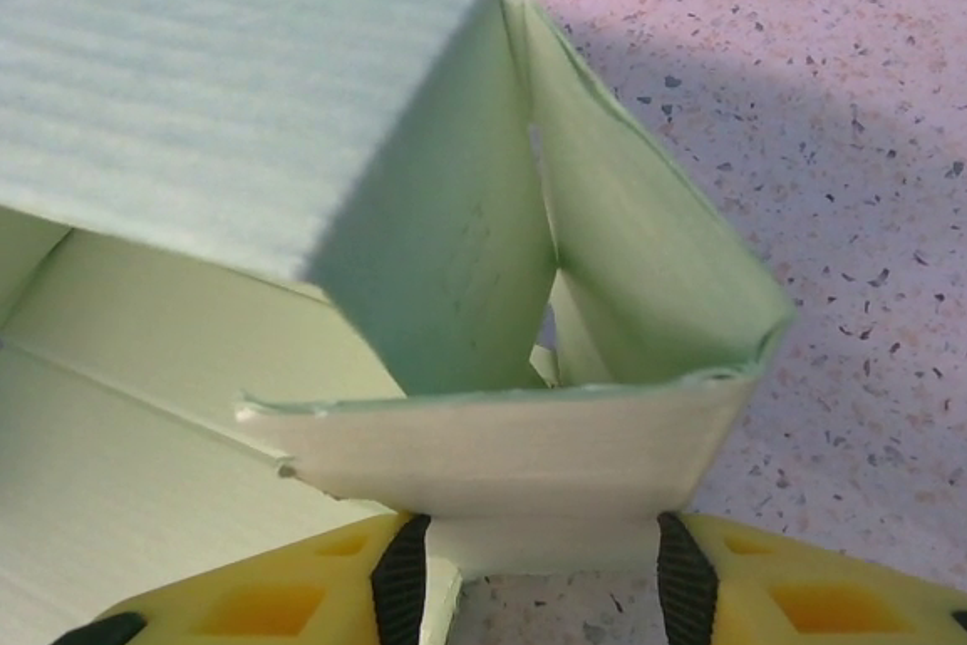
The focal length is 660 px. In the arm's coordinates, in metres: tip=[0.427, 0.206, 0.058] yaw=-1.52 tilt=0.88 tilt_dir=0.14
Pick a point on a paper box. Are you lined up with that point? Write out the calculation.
Paper box: at (304, 185)
Going straight down, the gripper lands at: (542, 545)
Gap right in the image ≈ -0.013 m
Gap up in the image ≈ 0.025 m
Image right, in the arm's axes = (cos(yaw), sin(yaw)) = (cos(-1.52), sin(-1.52)) = (0.051, -0.999)
Image up, in the arm's axes = (-sin(yaw), cos(yaw)) = (0.999, 0.051)
Move = gap right * image right + gap up * image up = -0.013 * (0.051, -0.999) + 0.025 * (0.999, 0.051) = (0.024, 0.014) m
Goal = tip + move = (0.427, 0.206) + (0.024, 0.014) = (0.451, 0.220) m
Distance to move = sqrt(0.024^2 + 0.014^2) = 0.028 m
Lined up (within 0.02 m)? 0.028 >= 0.02, so no
